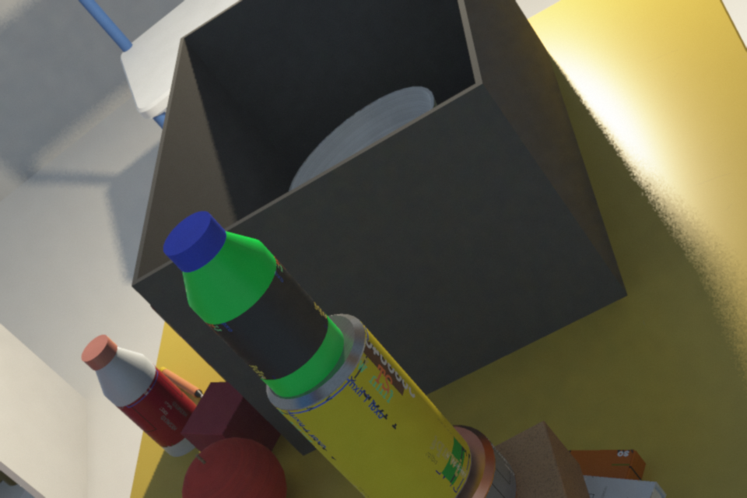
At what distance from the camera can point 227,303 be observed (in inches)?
23.69

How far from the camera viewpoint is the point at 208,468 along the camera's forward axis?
93.1cm

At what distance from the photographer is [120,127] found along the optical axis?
381.2 cm

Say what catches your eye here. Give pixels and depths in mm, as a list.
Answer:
- pen (182, 383): 1173 mm

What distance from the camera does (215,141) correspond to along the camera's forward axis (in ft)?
3.765

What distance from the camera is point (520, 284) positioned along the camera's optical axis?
90.2 centimetres

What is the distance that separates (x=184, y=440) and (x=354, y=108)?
1.285 ft

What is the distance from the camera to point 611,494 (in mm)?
748

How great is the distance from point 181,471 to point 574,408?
399 mm

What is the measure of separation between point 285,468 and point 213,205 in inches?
9.51

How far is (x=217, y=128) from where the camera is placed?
116.8cm

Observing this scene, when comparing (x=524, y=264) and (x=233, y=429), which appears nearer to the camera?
(x=524, y=264)

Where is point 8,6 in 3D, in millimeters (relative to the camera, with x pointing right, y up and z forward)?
(-1124, 747, 3713)

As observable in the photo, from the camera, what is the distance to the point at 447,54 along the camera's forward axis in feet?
4.021

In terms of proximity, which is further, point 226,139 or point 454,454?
point 226,139

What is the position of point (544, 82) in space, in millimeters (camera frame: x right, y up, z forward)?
(154, 150, 1085)

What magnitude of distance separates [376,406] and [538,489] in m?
0.131
